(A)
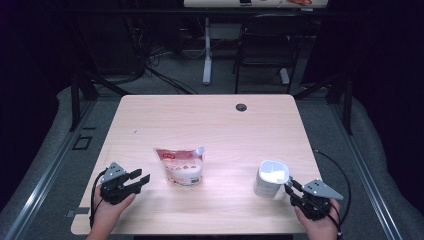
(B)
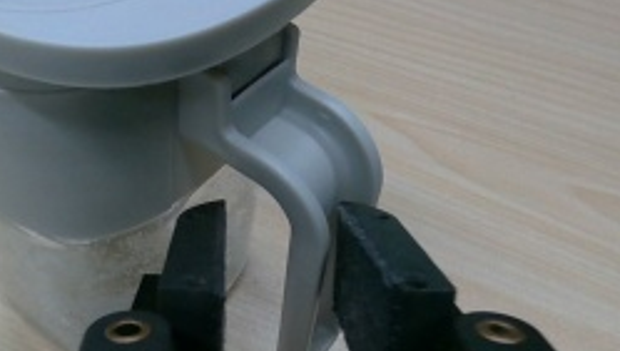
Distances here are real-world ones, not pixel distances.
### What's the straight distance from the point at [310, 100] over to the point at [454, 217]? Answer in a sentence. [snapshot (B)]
Measured point to point, the point at [310, 100] and the point at [454, 217] are 0.128 m apart.

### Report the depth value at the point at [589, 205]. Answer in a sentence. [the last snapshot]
The camera sees the point at [589, 205] at a depth of 0.230 m.

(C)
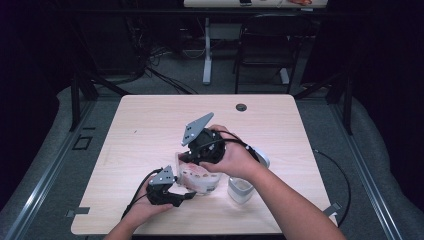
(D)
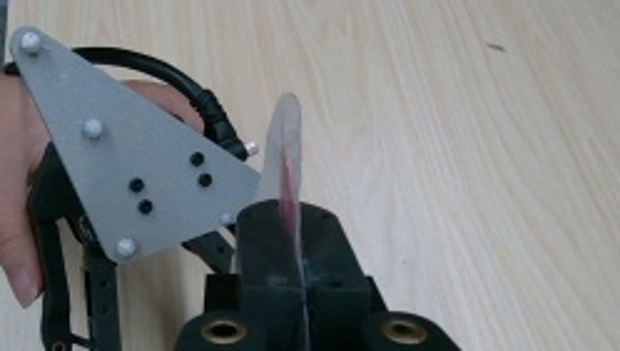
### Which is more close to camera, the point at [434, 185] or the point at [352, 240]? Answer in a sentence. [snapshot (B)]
From the camera's viewpoint, the closer of the point at [434, 185] and the point at [352, 240] is the point at [352, 240].

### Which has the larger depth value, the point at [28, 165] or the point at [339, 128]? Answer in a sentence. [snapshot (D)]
Checking the point at [28, 165] against the point at [339, 128], the farther from the camera turns out to be the point at [339, 128].

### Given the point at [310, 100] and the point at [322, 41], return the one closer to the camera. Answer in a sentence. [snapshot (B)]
When the point at [310, 100] and the point at [322, 41] are compared by distance to the camera, the closer is the point at [310, 100].

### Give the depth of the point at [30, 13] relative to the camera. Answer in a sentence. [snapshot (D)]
The depth of the point at [30, 13] is 0.389 m.

